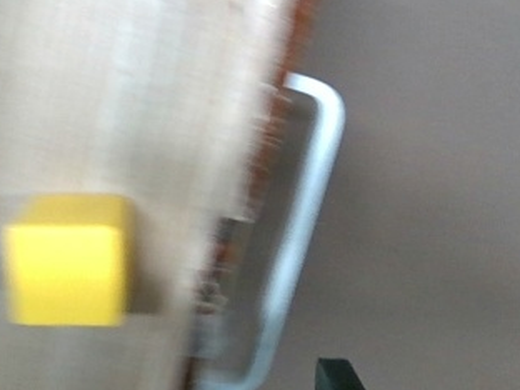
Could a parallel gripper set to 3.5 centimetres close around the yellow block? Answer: No
